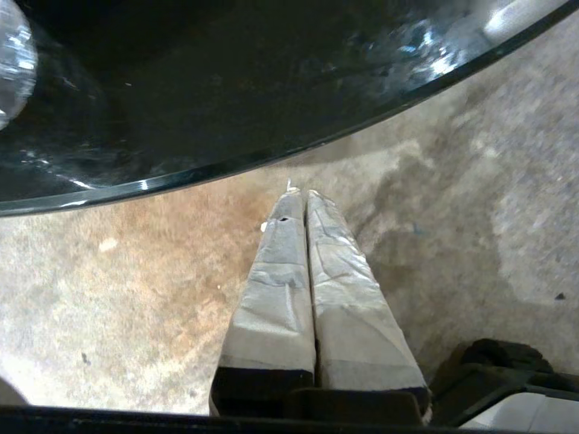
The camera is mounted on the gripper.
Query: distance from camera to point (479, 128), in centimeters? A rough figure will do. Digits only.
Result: 62
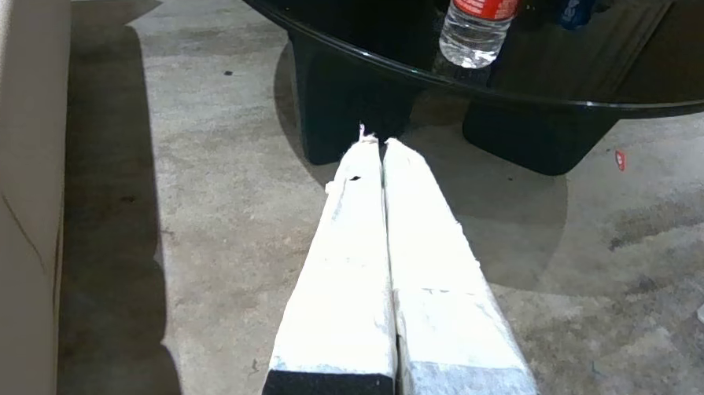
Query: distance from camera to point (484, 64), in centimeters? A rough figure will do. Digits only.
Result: 55
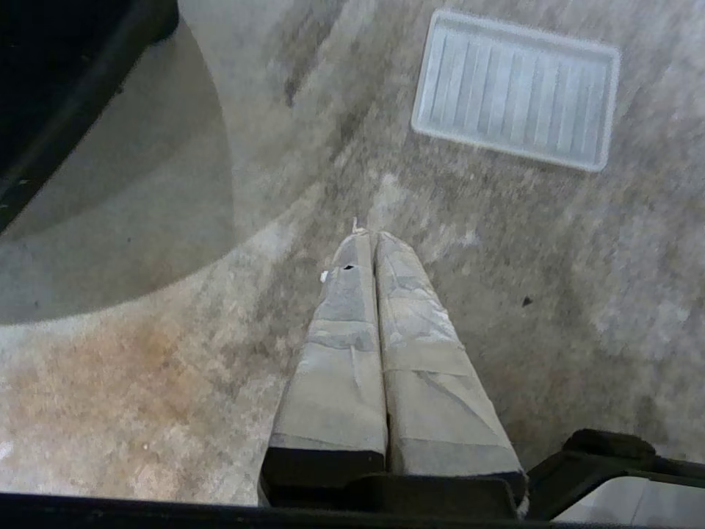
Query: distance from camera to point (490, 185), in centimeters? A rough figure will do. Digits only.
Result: 66
